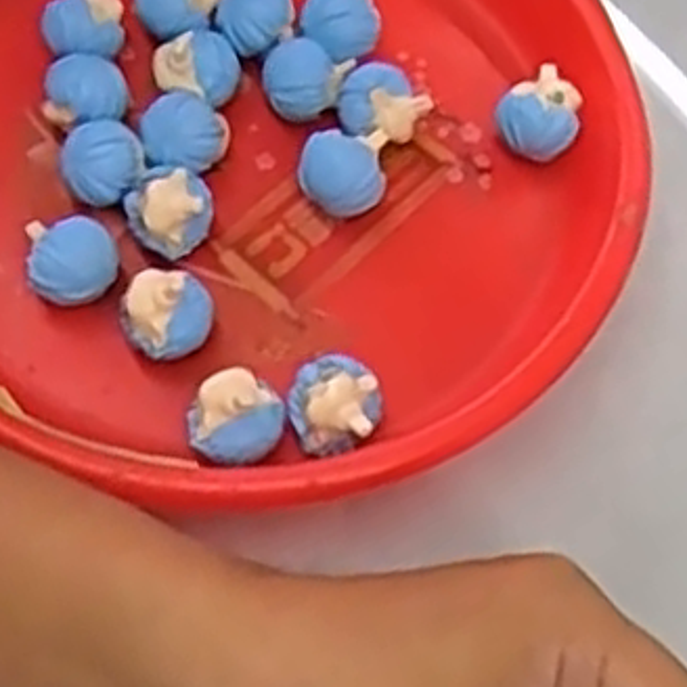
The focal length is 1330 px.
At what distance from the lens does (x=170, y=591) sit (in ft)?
1.037

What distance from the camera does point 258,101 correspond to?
0.452m

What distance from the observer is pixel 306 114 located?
1.453ft

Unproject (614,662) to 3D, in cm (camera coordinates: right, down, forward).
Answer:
(6.3, 7.4, 31.9)

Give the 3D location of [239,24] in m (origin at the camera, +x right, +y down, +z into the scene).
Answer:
(-0.035, -0.109, 0.445)

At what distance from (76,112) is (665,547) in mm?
228

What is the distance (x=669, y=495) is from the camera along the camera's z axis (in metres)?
0.411

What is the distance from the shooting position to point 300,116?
0.443m

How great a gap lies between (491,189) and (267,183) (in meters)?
0.076

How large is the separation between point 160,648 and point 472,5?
0.846 feet

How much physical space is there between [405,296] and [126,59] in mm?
131

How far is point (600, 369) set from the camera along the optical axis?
0.420 meters

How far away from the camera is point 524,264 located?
1.412ft

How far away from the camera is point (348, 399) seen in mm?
386

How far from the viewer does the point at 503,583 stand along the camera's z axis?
12.67 inches

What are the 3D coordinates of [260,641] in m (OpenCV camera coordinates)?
(-0.019, 0.067, 0.309)
